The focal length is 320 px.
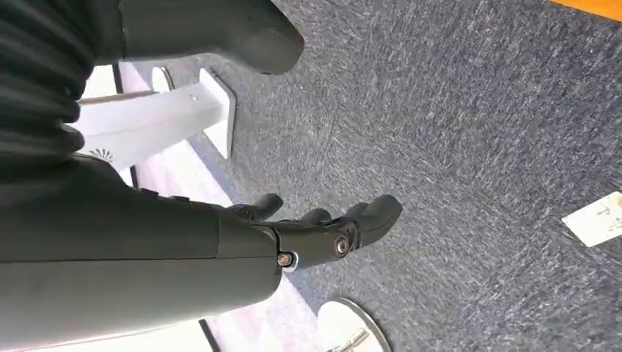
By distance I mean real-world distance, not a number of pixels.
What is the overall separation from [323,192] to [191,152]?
1019 mm

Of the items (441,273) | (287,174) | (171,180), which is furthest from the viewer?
(171,180)

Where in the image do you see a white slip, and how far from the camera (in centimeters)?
(598, 218), 48.5 centimeters

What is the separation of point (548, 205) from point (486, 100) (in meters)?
0.208

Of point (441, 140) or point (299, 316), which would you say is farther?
point (299, 316)

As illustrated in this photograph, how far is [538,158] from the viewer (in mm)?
526

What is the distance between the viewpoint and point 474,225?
649 millimetres

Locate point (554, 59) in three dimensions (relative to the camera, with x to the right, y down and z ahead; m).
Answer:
(0.364, -0.179, 0.471)

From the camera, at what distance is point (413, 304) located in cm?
85.2

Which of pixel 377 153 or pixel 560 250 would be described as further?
pixel 377 153

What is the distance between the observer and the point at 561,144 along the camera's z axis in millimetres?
495

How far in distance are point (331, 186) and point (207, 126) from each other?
2.190 ft

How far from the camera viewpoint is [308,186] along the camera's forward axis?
3.435 ft

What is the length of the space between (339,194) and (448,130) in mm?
391

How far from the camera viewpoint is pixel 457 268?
0.712 metres

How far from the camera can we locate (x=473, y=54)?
55.4 centimetres

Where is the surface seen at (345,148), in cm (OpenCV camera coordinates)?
(9.2, -8.1, 86.9)

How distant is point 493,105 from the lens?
0.553 meters
